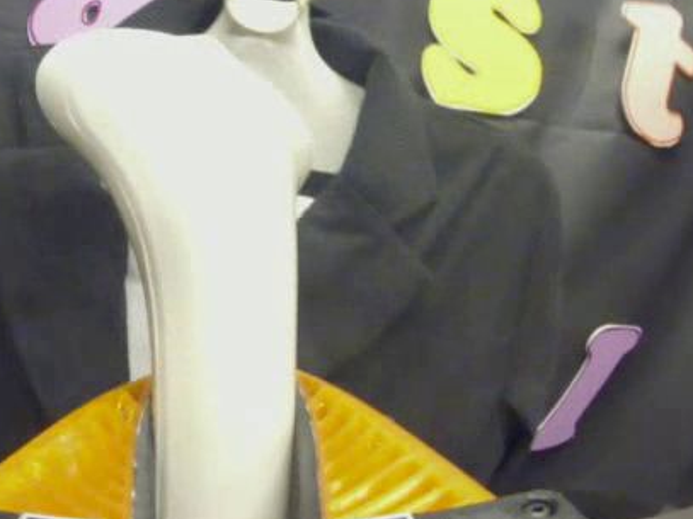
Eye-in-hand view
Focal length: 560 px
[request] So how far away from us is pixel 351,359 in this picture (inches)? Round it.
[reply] about 11 in
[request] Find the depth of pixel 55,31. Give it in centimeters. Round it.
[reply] about 65 cm
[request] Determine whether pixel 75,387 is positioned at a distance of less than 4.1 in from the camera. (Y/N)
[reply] N
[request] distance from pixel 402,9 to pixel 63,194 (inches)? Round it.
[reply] about 25 in
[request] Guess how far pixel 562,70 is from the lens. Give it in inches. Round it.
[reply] about 30 in
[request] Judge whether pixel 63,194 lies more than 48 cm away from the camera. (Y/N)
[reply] N
